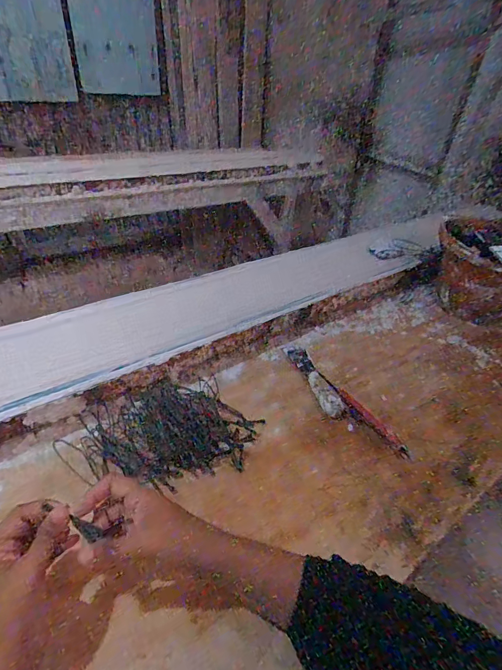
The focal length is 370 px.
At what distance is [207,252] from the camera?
129.4 cm

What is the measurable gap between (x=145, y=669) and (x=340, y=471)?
11.60 inches

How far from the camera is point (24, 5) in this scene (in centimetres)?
160.6

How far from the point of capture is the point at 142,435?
1.649 feet

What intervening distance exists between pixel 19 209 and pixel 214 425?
111.0cm

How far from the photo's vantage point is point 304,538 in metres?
0.42

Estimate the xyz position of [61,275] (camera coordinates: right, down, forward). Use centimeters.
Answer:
(-69.2, -21.7, 133.5)

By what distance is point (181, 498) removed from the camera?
0.44 meters

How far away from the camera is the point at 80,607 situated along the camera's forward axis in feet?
1.12

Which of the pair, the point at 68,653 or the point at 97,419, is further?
the point at 97,419

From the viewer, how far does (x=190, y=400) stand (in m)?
0.55

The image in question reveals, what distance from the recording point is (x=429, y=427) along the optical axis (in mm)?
567

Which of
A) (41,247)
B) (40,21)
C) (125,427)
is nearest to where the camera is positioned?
(125,427)

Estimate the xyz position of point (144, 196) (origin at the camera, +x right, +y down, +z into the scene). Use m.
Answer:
(-0.391, -0.508, 1.347)

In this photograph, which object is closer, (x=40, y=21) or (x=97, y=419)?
(x=97, y=419)

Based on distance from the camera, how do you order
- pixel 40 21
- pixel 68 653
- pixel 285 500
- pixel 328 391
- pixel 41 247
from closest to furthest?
pixel 68 653 < pixel 285 500 < pixel 328 391 < pixel 41 247 < pixel 40 21

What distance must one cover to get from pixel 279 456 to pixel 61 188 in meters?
1.22

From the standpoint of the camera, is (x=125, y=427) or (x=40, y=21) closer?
(x=125, y=427)

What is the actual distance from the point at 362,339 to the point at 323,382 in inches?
8.08

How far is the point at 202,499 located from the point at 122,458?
119 mm

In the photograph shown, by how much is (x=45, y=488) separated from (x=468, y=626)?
44.2 cm

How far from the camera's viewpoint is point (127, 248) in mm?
1366

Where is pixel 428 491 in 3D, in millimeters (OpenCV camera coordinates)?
(227, 200, 469)
